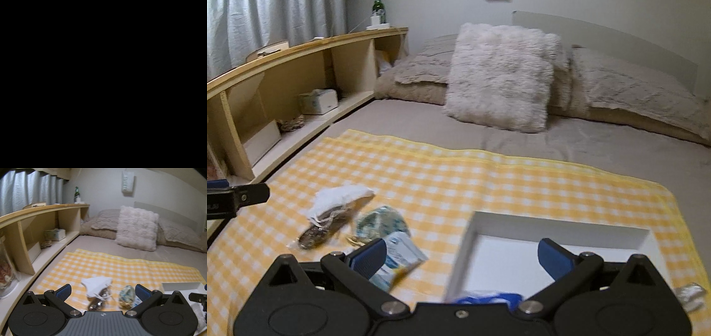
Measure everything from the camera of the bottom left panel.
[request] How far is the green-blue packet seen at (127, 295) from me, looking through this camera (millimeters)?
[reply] 314 millimeters
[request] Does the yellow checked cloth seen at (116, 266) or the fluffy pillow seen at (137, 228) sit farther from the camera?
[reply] the fluffy pillow
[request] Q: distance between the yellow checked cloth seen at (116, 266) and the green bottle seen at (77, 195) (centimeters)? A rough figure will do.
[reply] 102 centimeters
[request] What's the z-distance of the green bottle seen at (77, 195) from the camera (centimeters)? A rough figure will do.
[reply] 94 centimeters
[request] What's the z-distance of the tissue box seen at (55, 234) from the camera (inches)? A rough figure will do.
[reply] 26 inches
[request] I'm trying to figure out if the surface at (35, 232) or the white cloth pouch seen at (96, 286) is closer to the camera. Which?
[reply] the white cloth pouch seen at (96, 286)
